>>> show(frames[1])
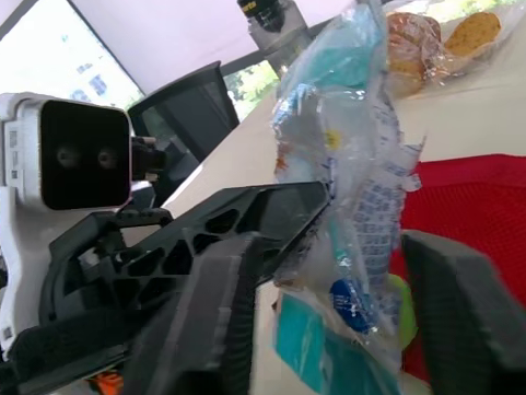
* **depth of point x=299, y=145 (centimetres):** 12
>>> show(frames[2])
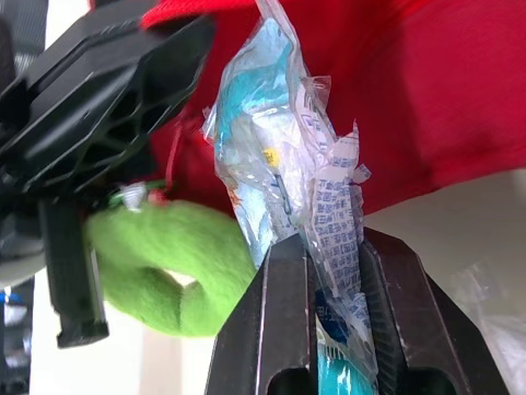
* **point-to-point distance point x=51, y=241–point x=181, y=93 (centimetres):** 6
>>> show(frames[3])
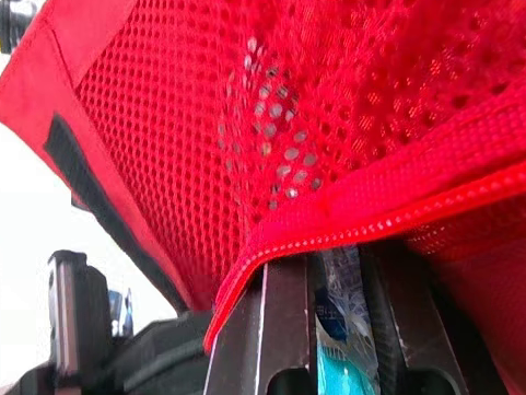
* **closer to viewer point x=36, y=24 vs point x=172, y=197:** point x=172, y=197
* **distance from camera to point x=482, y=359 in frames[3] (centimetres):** 6
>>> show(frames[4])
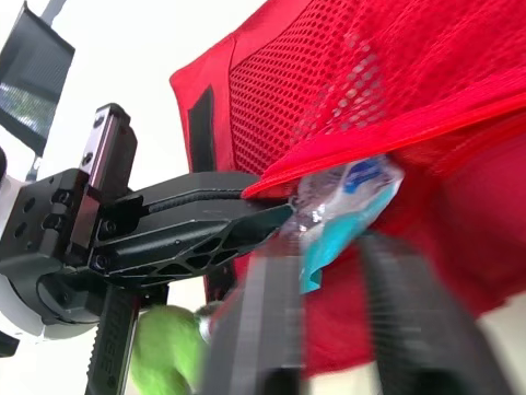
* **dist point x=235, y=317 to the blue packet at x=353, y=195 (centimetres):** 7
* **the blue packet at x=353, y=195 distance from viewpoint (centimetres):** 12
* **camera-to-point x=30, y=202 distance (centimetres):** 16
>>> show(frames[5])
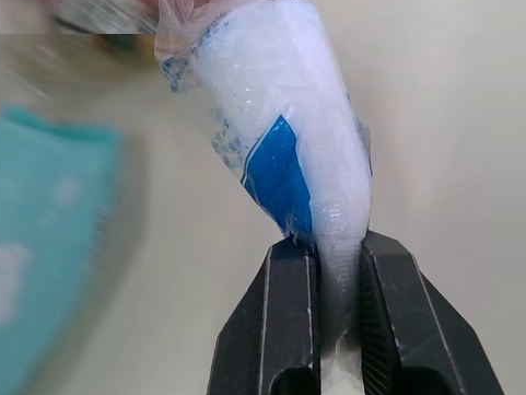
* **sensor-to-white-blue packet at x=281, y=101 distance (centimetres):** 9
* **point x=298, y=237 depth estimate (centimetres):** 8
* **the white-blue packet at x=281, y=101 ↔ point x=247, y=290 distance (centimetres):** 4
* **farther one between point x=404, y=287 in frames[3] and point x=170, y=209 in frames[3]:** point x=170, y=209 in frames[3]
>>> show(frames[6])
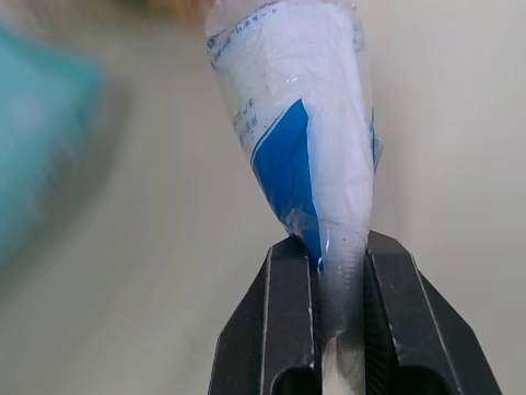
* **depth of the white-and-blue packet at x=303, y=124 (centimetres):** 9
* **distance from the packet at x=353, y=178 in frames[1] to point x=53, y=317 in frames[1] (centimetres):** 12
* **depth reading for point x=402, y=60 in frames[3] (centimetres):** 7
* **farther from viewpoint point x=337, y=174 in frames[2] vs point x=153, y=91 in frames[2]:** point x=153, y=91 in frames[2]
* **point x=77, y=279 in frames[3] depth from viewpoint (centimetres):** 14
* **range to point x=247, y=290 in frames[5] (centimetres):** 7
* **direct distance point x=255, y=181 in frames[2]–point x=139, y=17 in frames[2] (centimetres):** 4
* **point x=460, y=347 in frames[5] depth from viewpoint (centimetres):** 6
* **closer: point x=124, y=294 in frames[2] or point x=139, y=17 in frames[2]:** point x=139, y=17 in frames[2]
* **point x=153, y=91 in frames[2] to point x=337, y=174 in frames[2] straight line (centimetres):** 5
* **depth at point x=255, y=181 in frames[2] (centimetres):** 10
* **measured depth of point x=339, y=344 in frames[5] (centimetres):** 8
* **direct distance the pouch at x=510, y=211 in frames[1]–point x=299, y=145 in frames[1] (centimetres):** 22
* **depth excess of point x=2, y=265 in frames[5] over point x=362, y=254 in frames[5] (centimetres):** 5
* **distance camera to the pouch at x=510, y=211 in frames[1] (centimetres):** 27
